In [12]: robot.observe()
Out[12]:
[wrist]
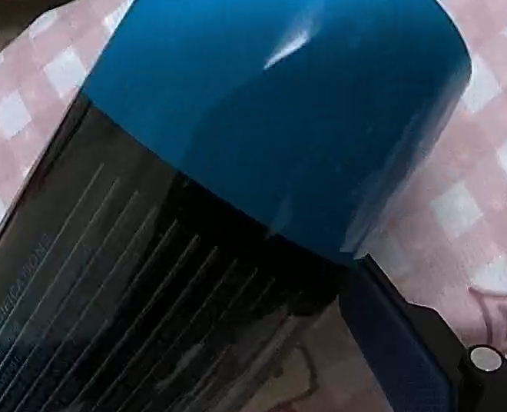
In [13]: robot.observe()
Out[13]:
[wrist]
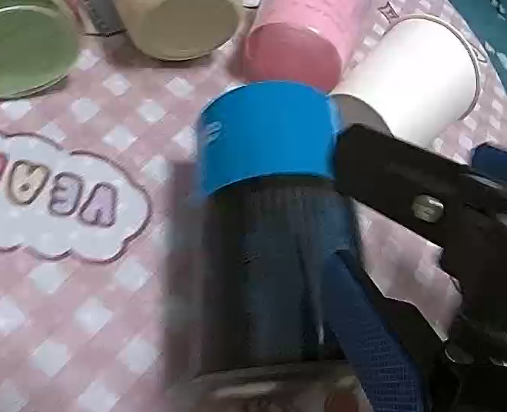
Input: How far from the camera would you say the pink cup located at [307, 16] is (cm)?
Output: 22.7
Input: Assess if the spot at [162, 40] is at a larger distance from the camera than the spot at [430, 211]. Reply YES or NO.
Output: YES
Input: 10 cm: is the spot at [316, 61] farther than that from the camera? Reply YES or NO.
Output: YES
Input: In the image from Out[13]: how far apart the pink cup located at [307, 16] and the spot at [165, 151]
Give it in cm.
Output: 10.0
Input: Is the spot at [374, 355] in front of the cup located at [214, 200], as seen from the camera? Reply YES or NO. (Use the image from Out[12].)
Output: NO
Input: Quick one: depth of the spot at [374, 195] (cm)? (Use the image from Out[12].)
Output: 7.7
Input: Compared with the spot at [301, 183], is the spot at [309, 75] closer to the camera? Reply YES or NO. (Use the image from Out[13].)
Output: NO
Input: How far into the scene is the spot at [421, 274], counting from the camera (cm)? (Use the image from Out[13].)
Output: 24.6
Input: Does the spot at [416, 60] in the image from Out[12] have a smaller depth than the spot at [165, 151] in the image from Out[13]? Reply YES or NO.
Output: YES
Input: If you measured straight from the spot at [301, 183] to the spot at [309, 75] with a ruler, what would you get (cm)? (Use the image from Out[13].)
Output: 10.8
